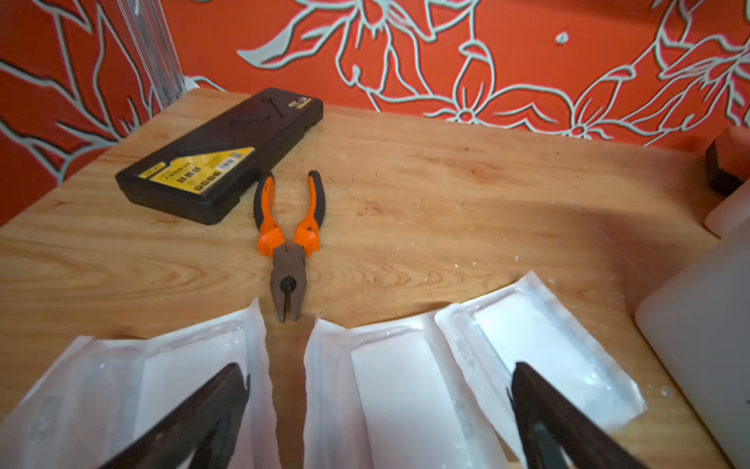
Input: What move do the gripper fingers need, in their own frame, to reach the black case at 220,156 (centimeters)?
Output: Move 15.6 centimeters to the left, 3.0 centimeters up and 19.7 centimeters forward.
